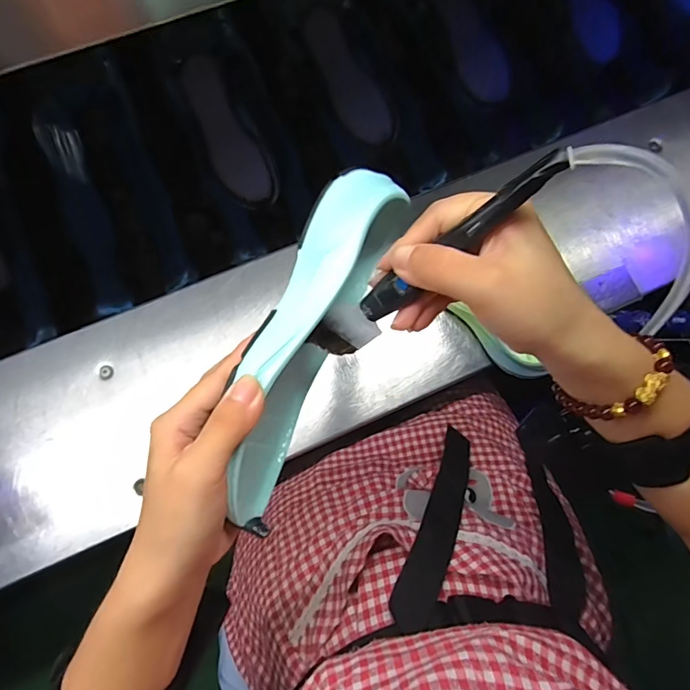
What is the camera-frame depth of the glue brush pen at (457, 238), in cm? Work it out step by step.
Edges: (321, 347), (570, 161)
True size across the view: about 16.2 cm
Apparent size = sqrt((570 - 321)^2 + (347 - 161)^2) = 311 px
Focal length: about 440 px
Distance = focal length * true size / apparent size = 440 * 16.2 / 311 = 22.9 cm
